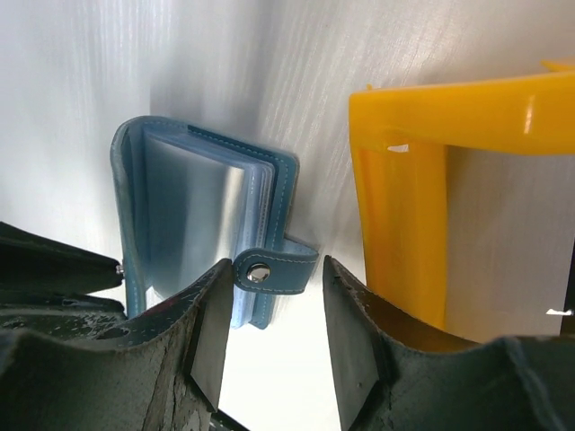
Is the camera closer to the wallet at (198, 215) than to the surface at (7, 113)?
yes

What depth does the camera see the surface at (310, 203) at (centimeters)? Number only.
15.7

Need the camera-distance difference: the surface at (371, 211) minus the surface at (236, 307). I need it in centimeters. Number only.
-6.8

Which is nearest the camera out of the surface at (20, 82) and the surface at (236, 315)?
surface at (236, 315)

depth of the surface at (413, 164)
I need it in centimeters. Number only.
9.1

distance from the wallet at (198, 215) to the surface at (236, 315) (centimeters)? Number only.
5.5

